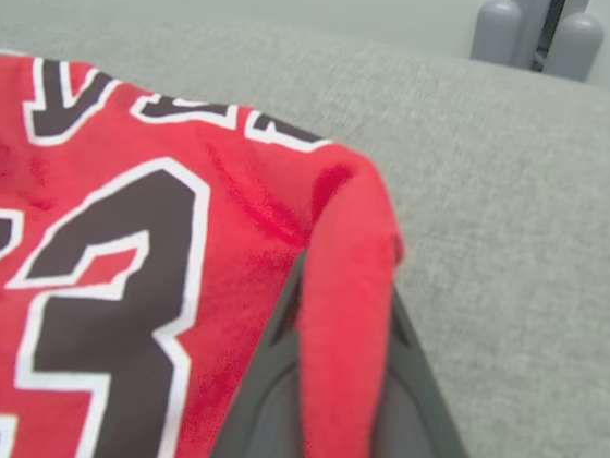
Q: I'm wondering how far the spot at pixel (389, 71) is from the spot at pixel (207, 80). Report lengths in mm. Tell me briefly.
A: Straight line: 77 millimeters.
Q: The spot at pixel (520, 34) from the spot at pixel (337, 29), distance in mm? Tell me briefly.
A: Somewhere around 184 millimeters.
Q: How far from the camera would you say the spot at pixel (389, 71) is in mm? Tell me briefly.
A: Somewhere near 228 millimeters.
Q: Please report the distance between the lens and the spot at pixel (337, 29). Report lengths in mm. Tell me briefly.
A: Roughly 554 millimeters from the viewpoint.
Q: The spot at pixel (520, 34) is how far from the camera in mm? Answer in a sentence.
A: The depth is 472 millimeters.
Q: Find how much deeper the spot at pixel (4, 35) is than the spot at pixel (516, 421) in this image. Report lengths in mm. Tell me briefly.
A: Estimated 139 millimeters.
